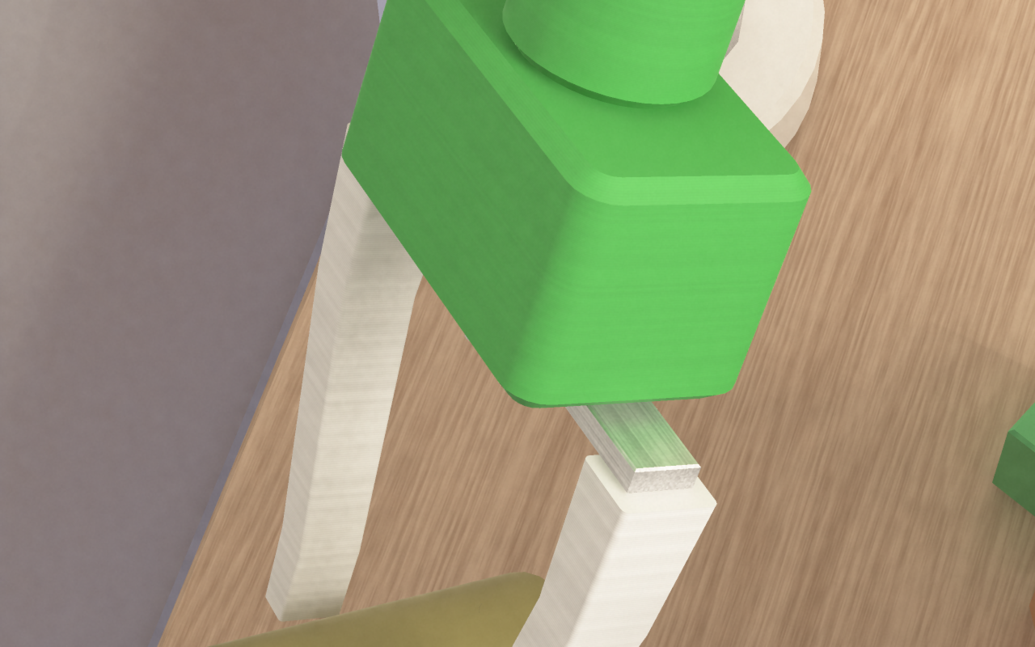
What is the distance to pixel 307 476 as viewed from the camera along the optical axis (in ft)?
2.297

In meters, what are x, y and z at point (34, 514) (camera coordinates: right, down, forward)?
(-0.214, 0.085, 1.363)

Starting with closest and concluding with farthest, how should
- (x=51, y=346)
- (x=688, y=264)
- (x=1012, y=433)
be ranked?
1. (x=688, y=264)
2. (x=1012, y=433)
3. (x=51, y=346)

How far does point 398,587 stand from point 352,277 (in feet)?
1.102

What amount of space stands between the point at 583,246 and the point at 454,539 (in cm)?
44.9

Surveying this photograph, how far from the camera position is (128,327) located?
4.653ft

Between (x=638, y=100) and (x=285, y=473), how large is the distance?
1.494ft

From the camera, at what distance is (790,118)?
3.426 ft

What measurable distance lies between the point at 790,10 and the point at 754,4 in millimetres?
13

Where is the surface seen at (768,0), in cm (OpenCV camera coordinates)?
(8.6, -11.0, 105.0)

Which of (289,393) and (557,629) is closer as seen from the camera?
(557,629)

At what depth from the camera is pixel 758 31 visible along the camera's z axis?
1.045m

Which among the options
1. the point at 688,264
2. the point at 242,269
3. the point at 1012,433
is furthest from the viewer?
the point at 242,269

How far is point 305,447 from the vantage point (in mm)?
700

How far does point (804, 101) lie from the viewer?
1.053 metres

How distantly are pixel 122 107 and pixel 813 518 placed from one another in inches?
17.09

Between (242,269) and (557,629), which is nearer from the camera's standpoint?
(557,629)

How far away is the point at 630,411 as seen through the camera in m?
0.600

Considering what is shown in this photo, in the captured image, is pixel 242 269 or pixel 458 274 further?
pixel 242 269

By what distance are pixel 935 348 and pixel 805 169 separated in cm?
8.0

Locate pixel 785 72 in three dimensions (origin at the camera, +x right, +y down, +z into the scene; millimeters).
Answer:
(90, -85, 1038)

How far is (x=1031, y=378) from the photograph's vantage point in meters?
1.026

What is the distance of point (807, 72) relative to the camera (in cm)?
104.1
